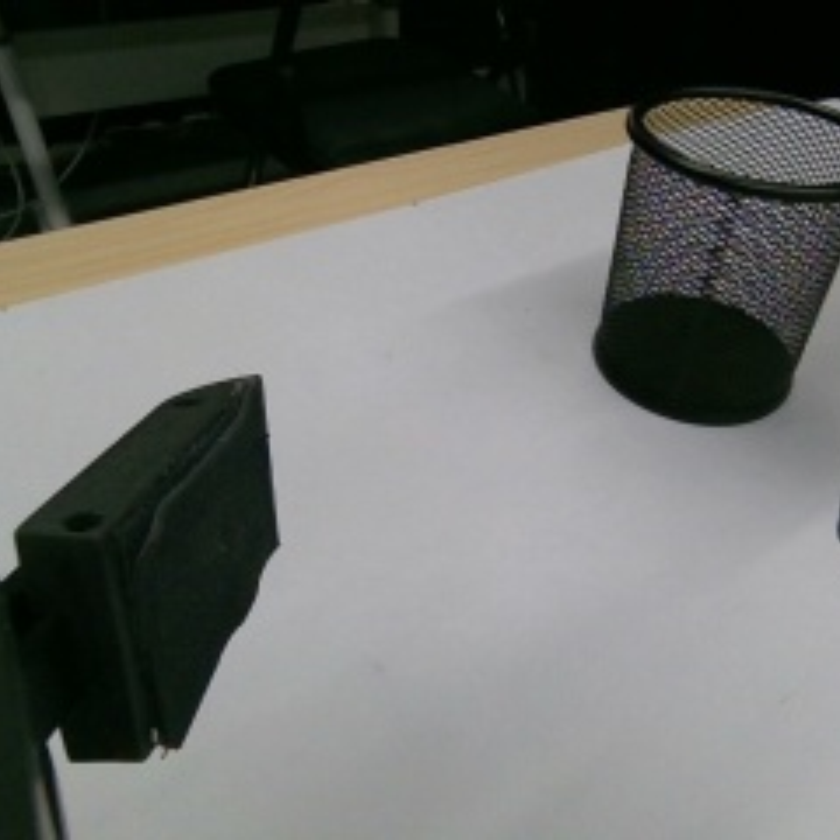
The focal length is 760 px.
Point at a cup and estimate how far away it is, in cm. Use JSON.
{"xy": [684, 334], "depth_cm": 27.2}
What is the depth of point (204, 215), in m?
0.423
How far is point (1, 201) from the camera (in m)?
1.606
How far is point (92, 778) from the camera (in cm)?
17.9
